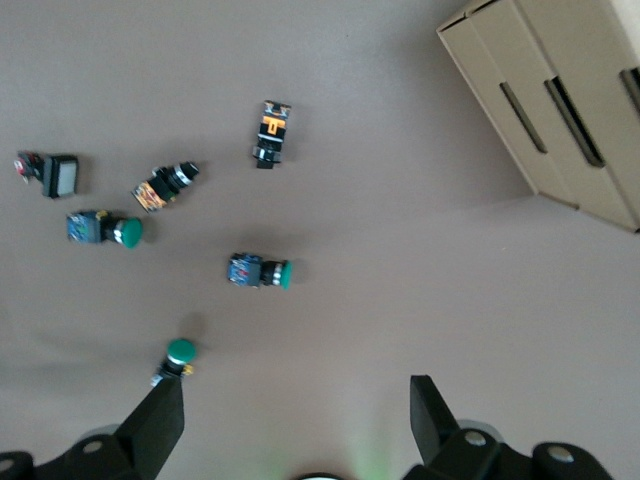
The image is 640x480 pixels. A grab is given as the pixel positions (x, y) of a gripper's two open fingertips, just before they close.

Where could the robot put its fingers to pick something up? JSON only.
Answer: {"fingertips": [[161, 349], [198, 359]]}

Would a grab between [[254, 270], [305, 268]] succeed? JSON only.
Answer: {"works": false, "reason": "finger_hits_object"}

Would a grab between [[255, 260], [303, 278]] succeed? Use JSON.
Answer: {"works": false, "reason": "finger_hits_object"}

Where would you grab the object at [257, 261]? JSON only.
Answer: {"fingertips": [[226, 269], [295, 268]]}

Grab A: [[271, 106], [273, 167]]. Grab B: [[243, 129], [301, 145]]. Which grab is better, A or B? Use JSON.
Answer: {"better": "B", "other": "too_narrow"}

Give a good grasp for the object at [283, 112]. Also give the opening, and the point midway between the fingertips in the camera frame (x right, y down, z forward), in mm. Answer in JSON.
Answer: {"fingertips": [[252, 131], [293, 141]], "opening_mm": 50, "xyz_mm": [-58, -124, 455]}

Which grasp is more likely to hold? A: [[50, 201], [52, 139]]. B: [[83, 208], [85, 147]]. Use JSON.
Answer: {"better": "A", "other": "misses"}

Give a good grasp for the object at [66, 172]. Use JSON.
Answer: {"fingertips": [[46, 199], [60, 138]]}

